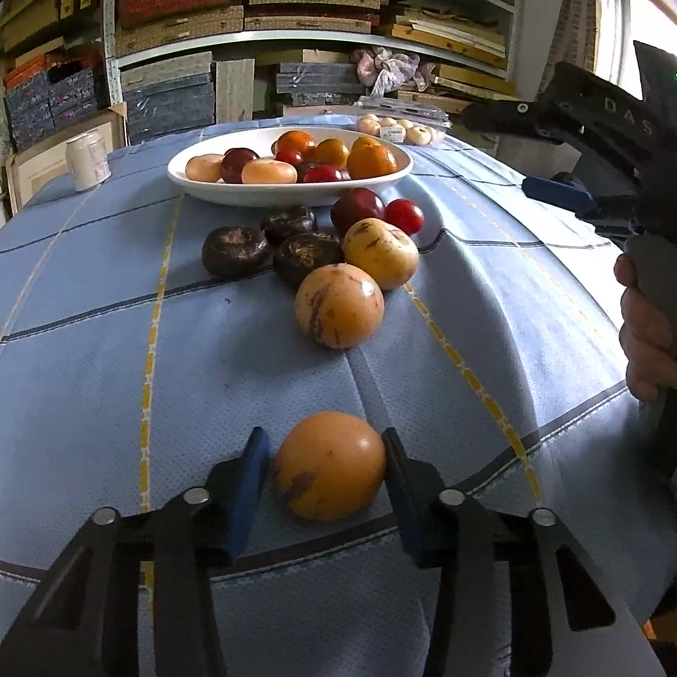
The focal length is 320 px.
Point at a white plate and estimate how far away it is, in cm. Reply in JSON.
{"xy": [259, 139], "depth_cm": 36.0}
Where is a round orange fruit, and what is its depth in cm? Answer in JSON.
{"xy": [371, 161], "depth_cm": 25.5}
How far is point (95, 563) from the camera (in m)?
0.048
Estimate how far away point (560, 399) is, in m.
0.150
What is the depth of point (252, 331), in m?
0.172
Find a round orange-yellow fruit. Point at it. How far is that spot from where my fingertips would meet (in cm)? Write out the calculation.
Where the fingertips would meet: at (325, 438), depth ~ 13.1 cm
Round orange-yellow fruit: at (330, 459), depth ~ 9.9 cm
Forward = object depth - fingertip depth = 9.9 - 13.1 = -3.2 cm
Right of the fingertips ~ 0.2 cm
Down from the fingertips ~ -0.1 cm
Straight-line distance = sqrt(forward**2 + right**2 + down**2) = sqrt((-3.2)**2 + 0.2**2 + (-0.1)**2) = 3.2 cm
